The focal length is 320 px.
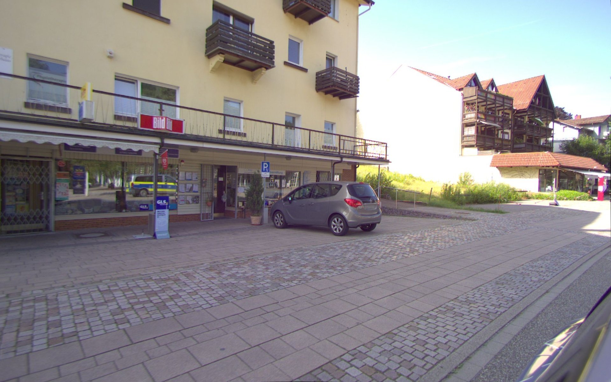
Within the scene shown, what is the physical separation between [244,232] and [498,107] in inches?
1859

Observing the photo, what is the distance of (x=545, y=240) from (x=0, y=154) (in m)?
15.9

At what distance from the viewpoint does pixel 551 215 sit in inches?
662

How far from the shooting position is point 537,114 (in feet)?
153

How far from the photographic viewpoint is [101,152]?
391 inches

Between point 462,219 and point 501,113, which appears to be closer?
point 462,219

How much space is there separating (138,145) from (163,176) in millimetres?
3676

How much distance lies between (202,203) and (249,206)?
228cm

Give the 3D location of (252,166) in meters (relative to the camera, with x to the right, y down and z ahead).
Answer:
(-2.21, -0.91, 14.36)

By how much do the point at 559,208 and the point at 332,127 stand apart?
1553cm

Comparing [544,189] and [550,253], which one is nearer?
[550,253]

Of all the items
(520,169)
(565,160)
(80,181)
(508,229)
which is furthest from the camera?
(520,169)

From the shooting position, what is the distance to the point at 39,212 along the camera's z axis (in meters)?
9.46

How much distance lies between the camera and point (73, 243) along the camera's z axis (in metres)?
8.08

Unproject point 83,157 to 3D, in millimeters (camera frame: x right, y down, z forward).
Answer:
(-6910, -927, 10010)

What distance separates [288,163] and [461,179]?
88.6ft

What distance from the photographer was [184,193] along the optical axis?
40.2 feet

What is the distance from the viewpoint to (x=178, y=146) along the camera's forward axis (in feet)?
36.8

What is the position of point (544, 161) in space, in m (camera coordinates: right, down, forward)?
(25.35, -2.59, 33.00)

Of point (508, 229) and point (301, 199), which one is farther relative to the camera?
point (508, 229)

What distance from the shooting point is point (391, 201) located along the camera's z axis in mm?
20946

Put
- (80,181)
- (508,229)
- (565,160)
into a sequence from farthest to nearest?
(565,160) > (508,229) > (80,181)

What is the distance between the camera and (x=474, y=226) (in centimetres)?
1179
